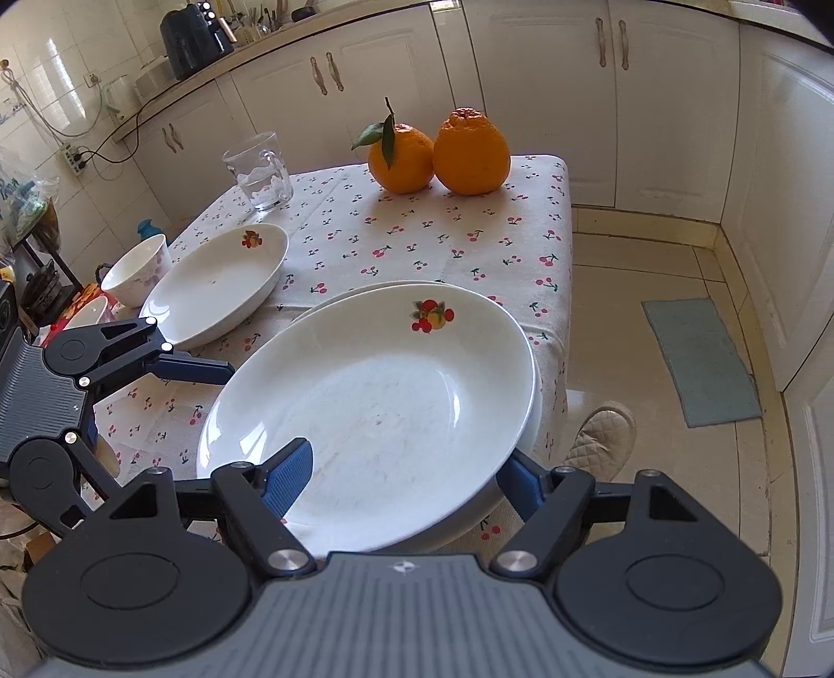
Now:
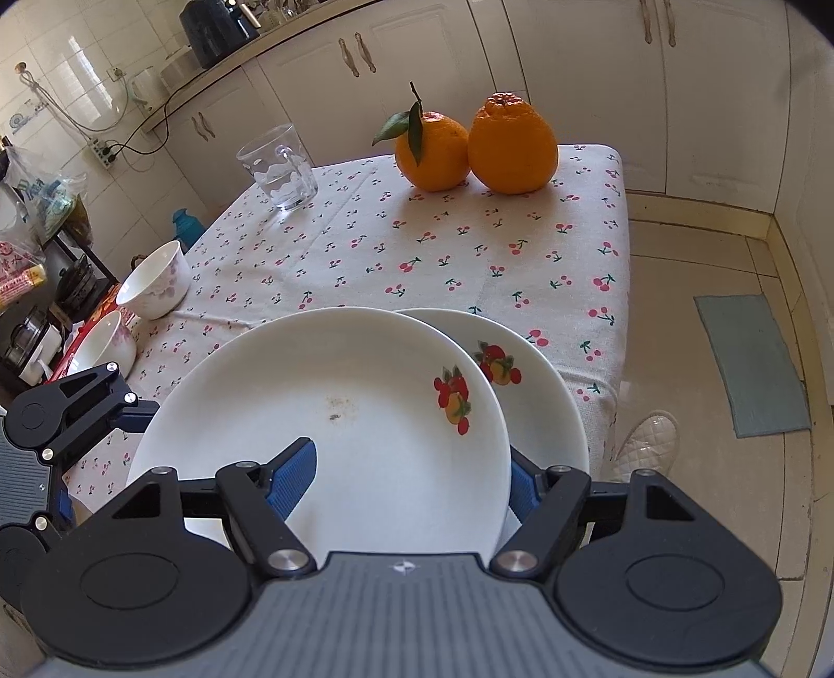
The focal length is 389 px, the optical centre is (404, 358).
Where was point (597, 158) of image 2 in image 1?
[545, 166]
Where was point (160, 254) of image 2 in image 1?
[143, 248]
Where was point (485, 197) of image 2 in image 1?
[446, 198]
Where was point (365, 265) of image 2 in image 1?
[341, 252]
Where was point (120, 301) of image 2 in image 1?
[106, 288]
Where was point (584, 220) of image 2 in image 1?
[531, 213]
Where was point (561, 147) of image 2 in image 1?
[513, 157]
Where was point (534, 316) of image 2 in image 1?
[490, 286]
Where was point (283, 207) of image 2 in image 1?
[261, 208]
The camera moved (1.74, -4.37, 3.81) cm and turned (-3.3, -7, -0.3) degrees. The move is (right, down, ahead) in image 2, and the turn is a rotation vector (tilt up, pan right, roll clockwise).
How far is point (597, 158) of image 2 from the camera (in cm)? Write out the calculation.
In image 1: (545, 166)
Lens distortion: too large to triangulate
Estimated depth: about 31.5 cm
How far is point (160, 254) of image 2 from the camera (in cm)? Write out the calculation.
In image 1: (143, 248)
Lens distortion: too large to triangulate
Estimated depth: about 42.7 cm
